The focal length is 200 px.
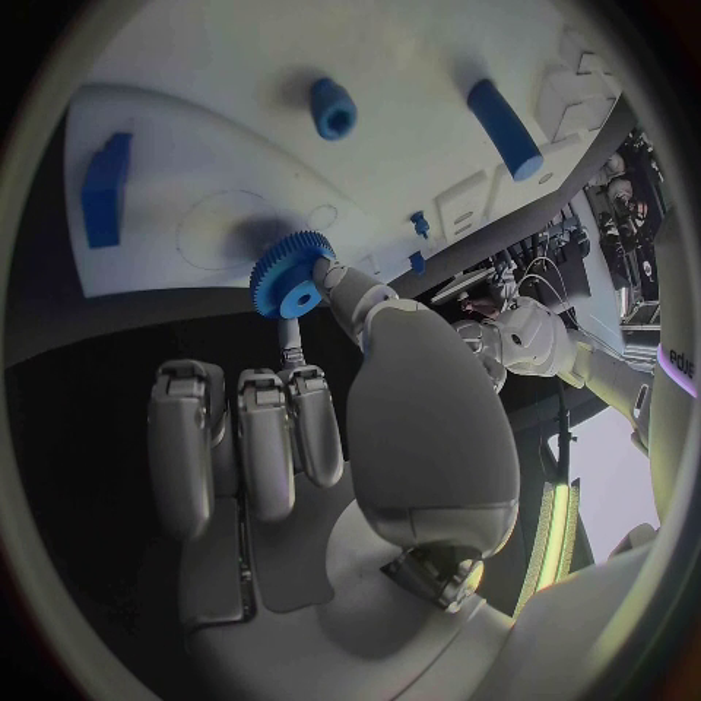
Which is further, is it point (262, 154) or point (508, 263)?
point (508, 263)

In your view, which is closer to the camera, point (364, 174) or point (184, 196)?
point (184, 196)

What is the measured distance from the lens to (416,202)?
144mm

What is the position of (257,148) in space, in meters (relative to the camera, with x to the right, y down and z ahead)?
(-0.037, -0.068, 0.062)

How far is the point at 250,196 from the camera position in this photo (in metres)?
0.083

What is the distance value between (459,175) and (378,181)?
0.255 ft

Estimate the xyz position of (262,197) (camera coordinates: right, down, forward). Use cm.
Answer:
(-4.4, -6.4, 8.7)

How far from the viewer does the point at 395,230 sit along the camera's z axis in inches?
7.07

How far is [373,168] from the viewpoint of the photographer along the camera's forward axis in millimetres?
95

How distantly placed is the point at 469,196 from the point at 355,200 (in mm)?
116

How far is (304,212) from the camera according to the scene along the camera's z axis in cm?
11.2

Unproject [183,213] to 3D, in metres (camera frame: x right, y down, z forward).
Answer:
(-0.078, -0.053, 0.068)

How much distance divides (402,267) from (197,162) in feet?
0.996

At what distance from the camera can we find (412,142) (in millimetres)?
82

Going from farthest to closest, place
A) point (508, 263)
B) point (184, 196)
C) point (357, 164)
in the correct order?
point (508, 263)
point (357, 164)
point (184, 196)

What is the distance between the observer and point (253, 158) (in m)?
0.065

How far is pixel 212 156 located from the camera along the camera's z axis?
0.178ft

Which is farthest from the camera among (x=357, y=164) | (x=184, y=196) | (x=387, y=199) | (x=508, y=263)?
(x=508, y=263)

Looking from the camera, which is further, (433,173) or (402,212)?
(402,212)

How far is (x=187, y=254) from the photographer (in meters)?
0.091

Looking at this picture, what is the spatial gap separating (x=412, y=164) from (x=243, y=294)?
0.169 m

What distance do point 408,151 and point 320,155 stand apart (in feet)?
0.168
